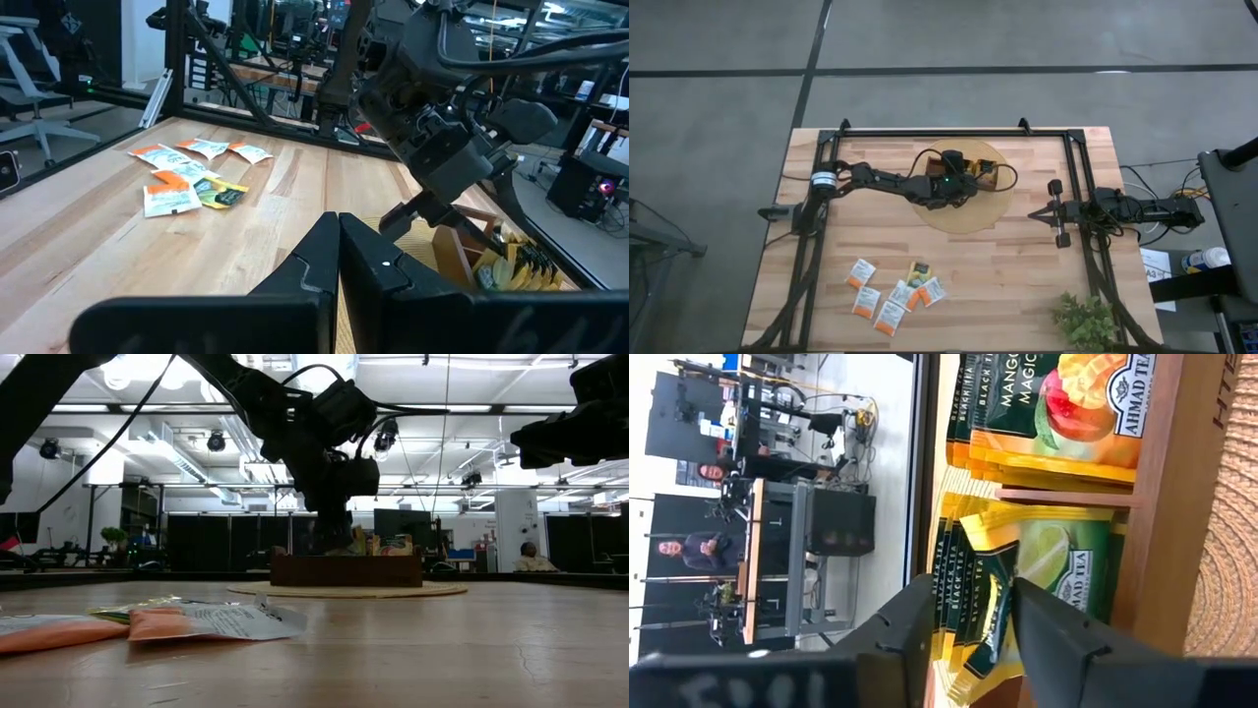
Question: Is the tray located at 1164,501 sitting left or right of the fingertips?
Answer: right

Question: how much distance between gripper fingers and the yellow-green packet located at 995,606
[mm]
Answer: 9

Question: What forward advance puts the fingertips level with the tray located at 1164,501, in mm?
Answer: 5

Question: In the picture from the camera on the wrist, what's the up/down difference between the tray located at 1164,501 and the gripper's direction line, in mm?
Answer: up by 30

